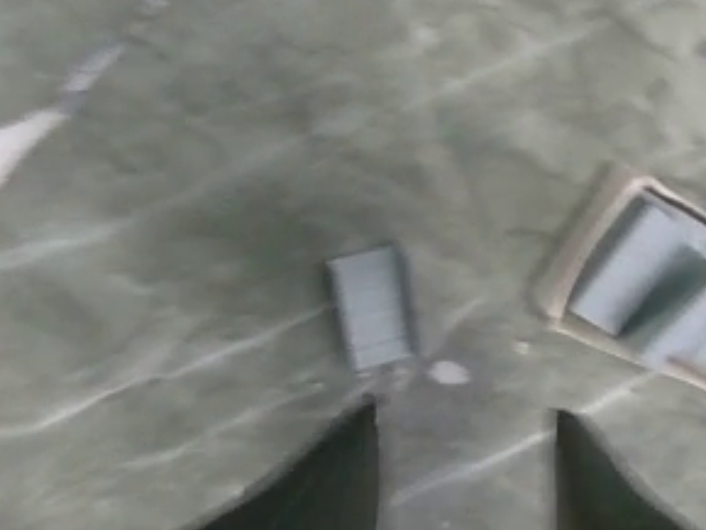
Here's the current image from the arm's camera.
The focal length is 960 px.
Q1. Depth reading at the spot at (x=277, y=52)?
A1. 15.2 cm

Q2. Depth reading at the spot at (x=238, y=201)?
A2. 16.1 cm

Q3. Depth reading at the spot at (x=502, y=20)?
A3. 15.8 cm

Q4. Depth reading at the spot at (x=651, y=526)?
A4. 9.2 cm

